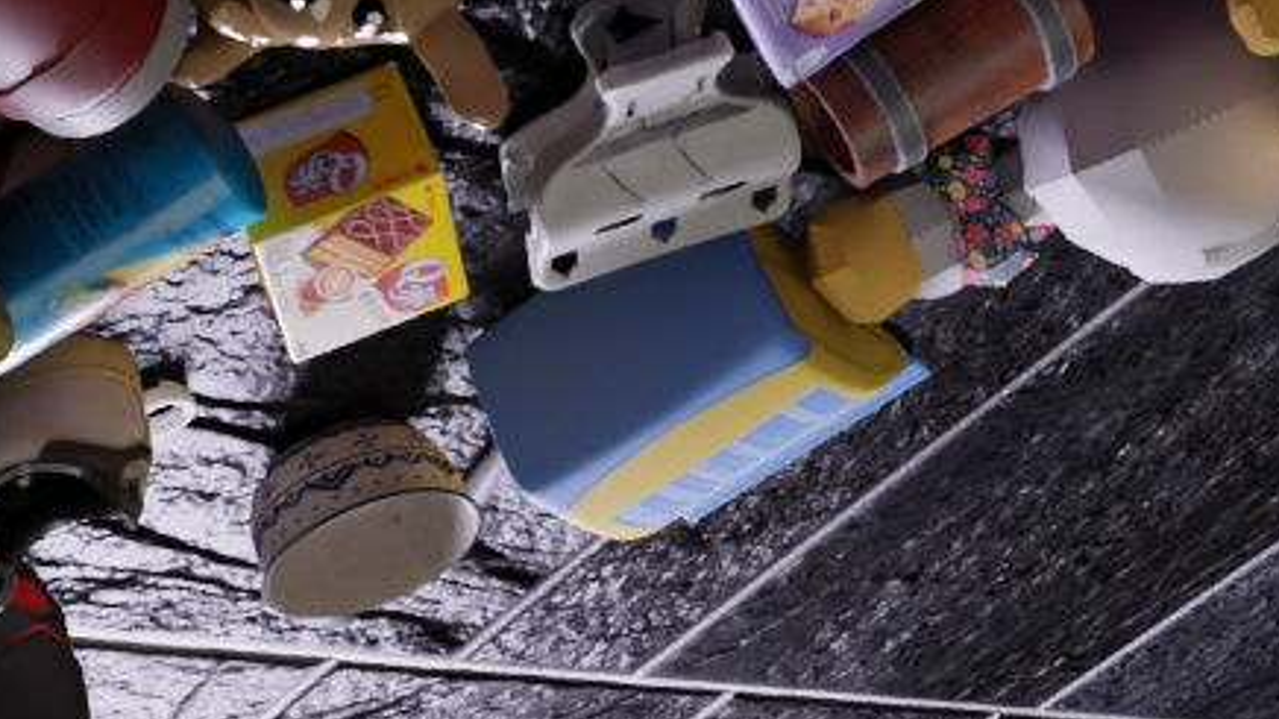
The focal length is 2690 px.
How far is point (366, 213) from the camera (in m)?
1.091
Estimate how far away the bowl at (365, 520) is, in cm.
133.5
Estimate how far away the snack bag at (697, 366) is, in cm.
131.8
